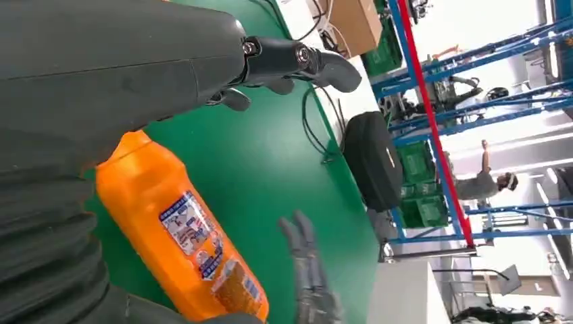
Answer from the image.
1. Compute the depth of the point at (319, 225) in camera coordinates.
24.7 in.
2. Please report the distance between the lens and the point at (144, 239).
10.1 in.
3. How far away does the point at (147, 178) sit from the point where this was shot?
10.2 in.
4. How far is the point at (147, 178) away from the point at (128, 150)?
1.2 in.
